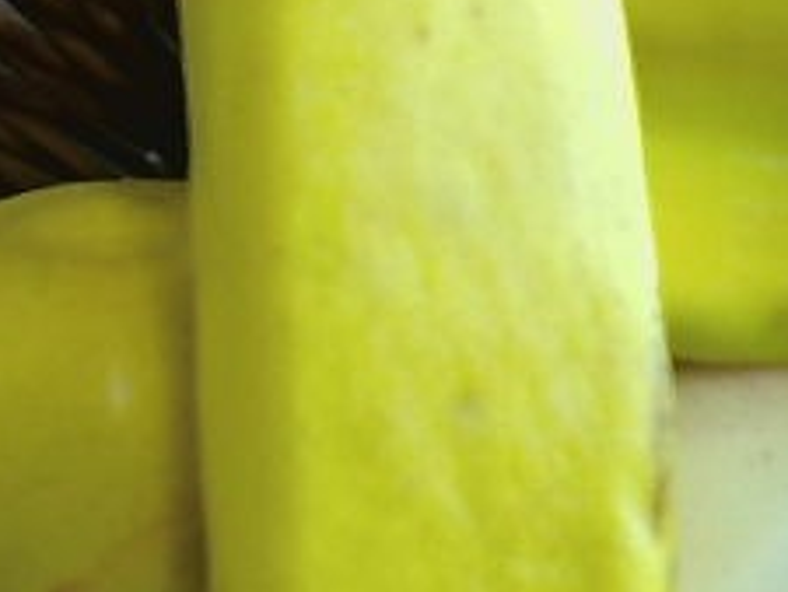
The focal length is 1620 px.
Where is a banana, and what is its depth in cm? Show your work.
Position in the image: (432, 359)
Opposite edges: (193, 213), (645, 208)
Apparent size = √((645 − 193)² + (213 − 208)²) = 452 px
Physical size ≈ 3.7 cm
Distance from the camera = focal length × physical size / apparent size = 1620 × 3.7 / 452 = 13.3 cm
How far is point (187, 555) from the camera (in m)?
0.146
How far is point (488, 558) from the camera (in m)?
0.124
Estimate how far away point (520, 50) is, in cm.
12.8
